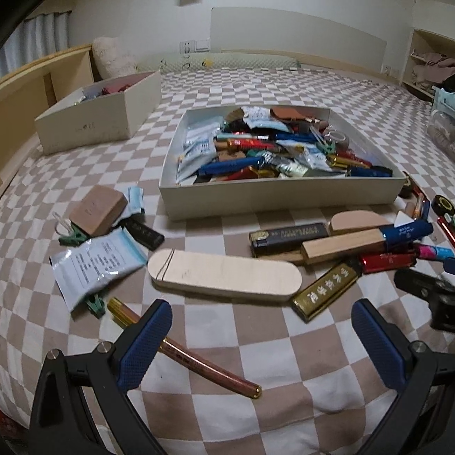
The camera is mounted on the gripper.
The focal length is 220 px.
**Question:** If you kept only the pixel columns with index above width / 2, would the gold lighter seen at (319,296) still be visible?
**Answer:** yes

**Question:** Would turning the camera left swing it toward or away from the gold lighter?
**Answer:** away from

